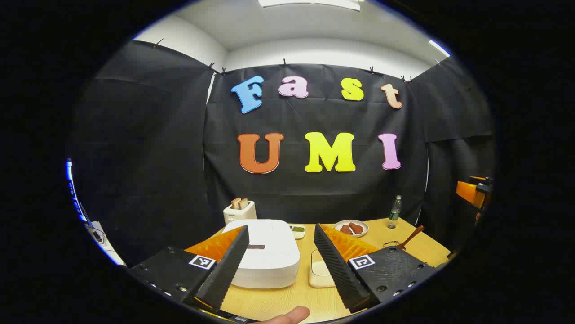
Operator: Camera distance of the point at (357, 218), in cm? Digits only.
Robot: 84.2
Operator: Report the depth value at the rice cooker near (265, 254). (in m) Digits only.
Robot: 0.281
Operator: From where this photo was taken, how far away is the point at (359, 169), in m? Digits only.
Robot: 0.850
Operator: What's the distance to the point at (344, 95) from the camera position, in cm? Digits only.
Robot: 85.7
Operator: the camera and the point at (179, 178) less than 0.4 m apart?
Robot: no
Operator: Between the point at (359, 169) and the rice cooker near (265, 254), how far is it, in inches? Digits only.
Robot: 31.5
